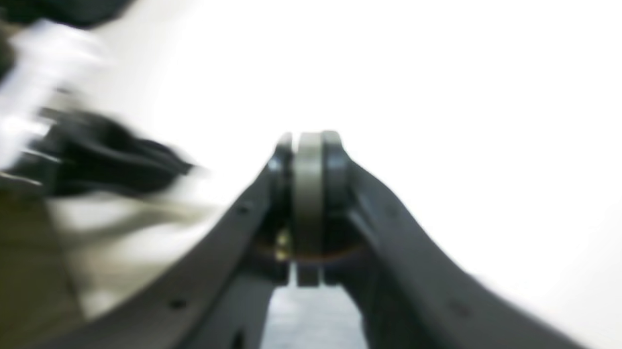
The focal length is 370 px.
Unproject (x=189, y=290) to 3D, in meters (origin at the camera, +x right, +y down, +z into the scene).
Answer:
(-0.021, 0.020, 0.063)

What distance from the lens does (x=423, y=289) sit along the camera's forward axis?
0.063m

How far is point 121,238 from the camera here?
38.7 centimetres

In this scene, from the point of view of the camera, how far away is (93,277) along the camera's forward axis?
0.373m

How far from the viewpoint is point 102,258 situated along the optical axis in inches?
14.99

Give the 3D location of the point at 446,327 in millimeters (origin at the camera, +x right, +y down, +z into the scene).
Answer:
(20, 23, 55)

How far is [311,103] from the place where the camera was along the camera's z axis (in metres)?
0.392

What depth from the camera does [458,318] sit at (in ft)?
0.186

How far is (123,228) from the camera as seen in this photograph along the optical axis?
0.391 m

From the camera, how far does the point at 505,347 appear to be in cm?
5.2

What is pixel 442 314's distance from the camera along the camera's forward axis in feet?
0.189
